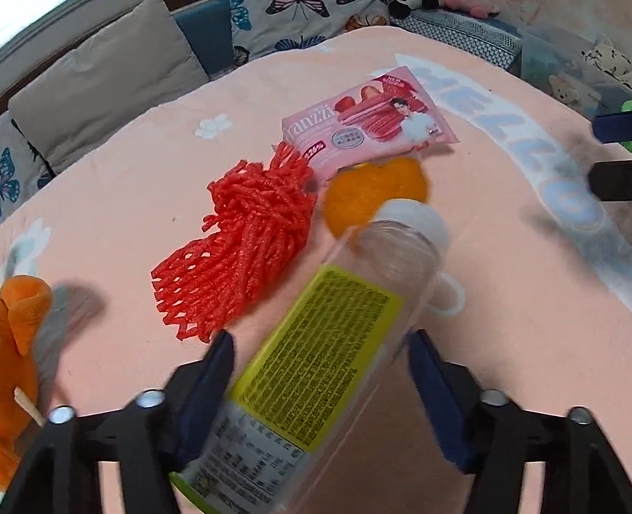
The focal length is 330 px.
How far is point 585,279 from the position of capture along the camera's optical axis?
152 mm

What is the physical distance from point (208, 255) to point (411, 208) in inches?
3.95

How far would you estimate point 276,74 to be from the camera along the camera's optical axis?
1.146 ft

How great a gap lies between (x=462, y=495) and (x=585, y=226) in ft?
0.636

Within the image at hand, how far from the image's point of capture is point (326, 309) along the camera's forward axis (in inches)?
4.34

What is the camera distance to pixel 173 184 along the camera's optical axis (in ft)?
0.837

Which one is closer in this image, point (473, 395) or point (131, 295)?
point (473, 395)

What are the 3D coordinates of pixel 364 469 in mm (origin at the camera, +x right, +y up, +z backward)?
(21, -94, -121)

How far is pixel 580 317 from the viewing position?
0.139 m

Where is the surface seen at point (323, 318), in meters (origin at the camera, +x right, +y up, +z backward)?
(0.003, -0.021, -0.108)

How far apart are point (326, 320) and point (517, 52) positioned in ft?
3.463

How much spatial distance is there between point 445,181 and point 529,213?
65 millimetres

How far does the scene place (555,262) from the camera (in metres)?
0.163

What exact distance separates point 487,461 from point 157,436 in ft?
0.247

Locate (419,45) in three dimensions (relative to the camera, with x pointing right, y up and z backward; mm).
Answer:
(144, 296, -371)

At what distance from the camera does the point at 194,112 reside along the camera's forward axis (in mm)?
328

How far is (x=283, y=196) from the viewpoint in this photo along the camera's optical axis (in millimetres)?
151

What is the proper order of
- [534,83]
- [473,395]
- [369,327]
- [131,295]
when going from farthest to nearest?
[534,83] > [131,295] > [369,327] > [473,395]

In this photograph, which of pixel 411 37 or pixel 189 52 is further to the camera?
pixel 189 52

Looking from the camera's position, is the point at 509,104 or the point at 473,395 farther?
the point at 509,104

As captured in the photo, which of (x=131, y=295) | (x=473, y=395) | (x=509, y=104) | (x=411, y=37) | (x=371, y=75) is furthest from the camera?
(x=411, y=37)

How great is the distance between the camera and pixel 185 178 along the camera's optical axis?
25.7 centimetres

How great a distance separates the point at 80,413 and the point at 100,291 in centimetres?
9.1
